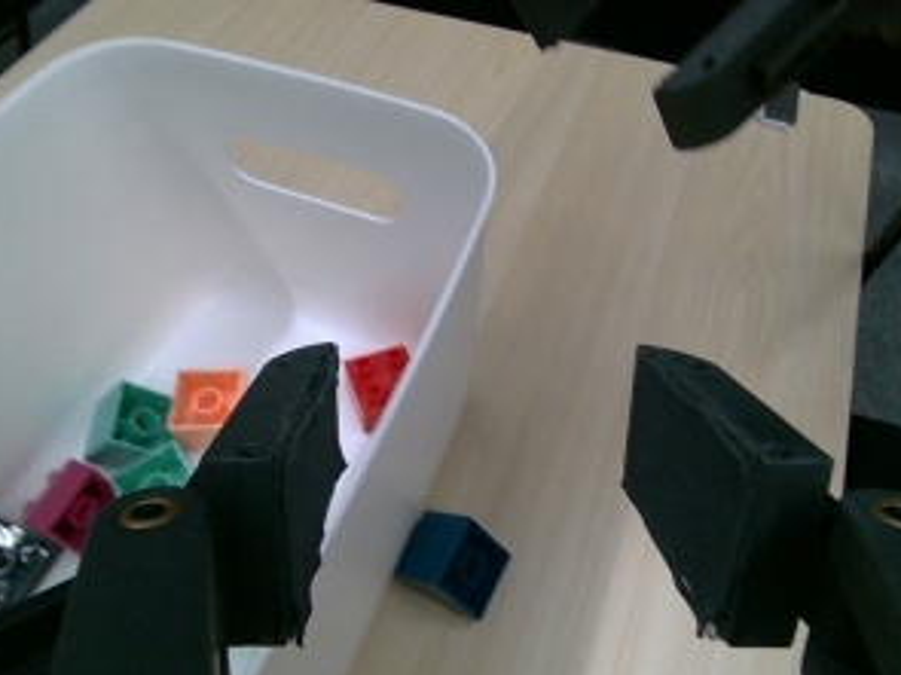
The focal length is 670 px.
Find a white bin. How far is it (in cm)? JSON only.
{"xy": [80, 255], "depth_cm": 28.9}
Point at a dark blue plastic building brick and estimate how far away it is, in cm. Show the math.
Pixel: (456, 557)
Endpoints: (434, 601), (472, 524)
Apparent size = sqrt((472 - 434)^2 + (601 - 524)^2) = 86 px
Actual size ≈ 3.4 cm
Depth = focal length * actual size / apparent size = 670 * 3.4 / 86 = 26.5 cm
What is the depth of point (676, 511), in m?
0.089
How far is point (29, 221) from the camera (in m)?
0.261
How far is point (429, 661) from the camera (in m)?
0.274
